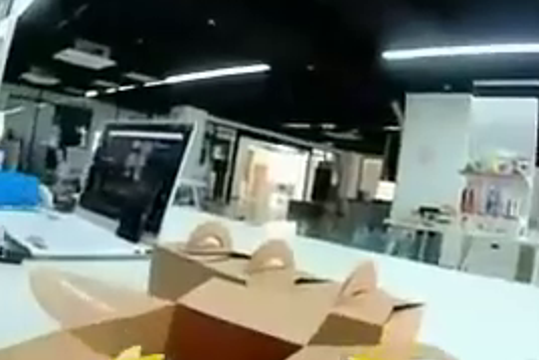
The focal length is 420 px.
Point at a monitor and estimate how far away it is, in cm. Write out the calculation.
Location: (139, 159)
Opposite edges: (116, 222), (152, 124)
Apparent size = √((152 - 116)² + (222 - 124)²) = 104 px
Actual size ≈ 22.0 cm
Distance = focal length · actual size / apparent size = 420 · 22.0 / 104 = 88.8 cm
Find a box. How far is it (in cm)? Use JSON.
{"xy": [256, 342], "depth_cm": 24.1}
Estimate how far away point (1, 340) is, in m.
0.299
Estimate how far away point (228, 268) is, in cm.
39.8
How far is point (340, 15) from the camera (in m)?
3.811
